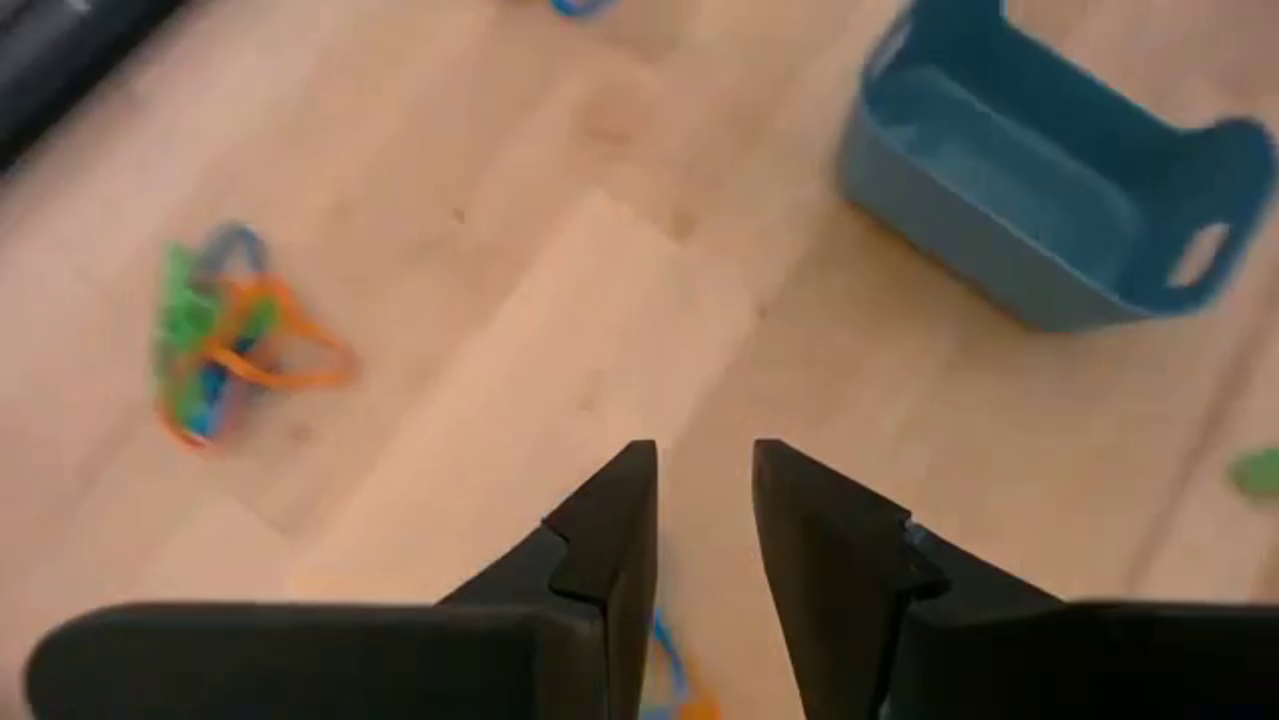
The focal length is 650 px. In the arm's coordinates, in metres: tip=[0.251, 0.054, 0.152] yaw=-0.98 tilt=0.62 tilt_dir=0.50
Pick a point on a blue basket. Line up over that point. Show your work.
Blue basket: pixel (1032, 179)
Where the gripper would land: (645, 517)
Offset right in the image ≈ 0.181 m
Offset up in the image ≈ 0.153 m
Image right, in the arm's axes = (cos(yaw), sin(yaw)) = (cos(-0.98), sin(-0.98)) = (0.557, -0.830)
Image up, in the arm's axes = (-sin(yaw), cos(yaw)) = (0.830, 0.557)
Move = offset right × image right + offset up × image up = 0.181 × (0.557, -0.830) + 0.153 × (0.830, 0.557) = (0.228, -0.065) m
Target = tip + move = (0.251, 0.054) + (0.228, -0.065) = (0.479, -0.011) m
Distance to move = √(0.228² + (-0.065)²) = 0.237 m
Lined up before the move (within 0.02 m)? 0.237 ≥ 0.02, so no
